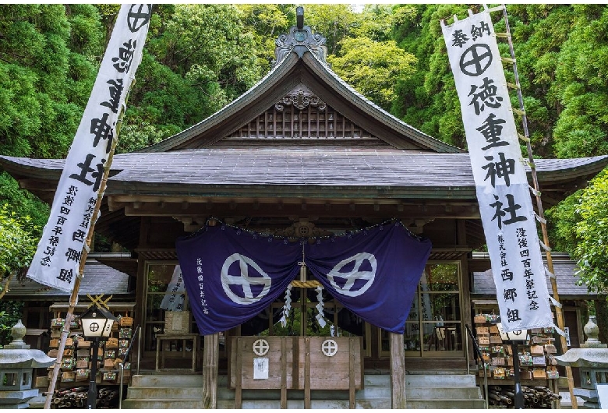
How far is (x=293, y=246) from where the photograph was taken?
960 centimetres

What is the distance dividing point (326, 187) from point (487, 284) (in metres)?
8.87

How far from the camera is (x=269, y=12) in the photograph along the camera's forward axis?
31.5 metres

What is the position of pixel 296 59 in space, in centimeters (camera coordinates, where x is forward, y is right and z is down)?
(1273, -17, -328)

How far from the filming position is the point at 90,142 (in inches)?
304

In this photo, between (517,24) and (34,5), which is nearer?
(34,5)

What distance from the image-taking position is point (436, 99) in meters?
25.3

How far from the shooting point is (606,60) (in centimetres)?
1623

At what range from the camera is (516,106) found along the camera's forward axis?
2144cm

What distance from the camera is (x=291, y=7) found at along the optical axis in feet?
112

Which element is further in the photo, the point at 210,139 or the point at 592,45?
the point at 592,45

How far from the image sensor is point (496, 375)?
1087 cm

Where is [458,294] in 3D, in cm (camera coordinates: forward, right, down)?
(1097, 298, 170)

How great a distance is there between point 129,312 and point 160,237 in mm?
1786

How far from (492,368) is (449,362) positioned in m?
0.89

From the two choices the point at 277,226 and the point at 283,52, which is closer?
the point at 277,226

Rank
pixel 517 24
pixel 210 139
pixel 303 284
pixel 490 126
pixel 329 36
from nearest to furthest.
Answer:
1. pixel 490 126
2. pixel 303 284
3. pixel 210 139
4. pixel 517 24
5. pixel 329 36

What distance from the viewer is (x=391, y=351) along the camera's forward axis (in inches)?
367

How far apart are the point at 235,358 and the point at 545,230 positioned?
5.14 metres

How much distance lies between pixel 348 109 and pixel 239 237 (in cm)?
475

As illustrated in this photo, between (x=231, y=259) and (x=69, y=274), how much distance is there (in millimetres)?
2752

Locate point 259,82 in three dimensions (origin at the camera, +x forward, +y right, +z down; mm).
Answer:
(12656, -978, -2744)

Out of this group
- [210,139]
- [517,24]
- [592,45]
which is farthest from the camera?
[517,24]
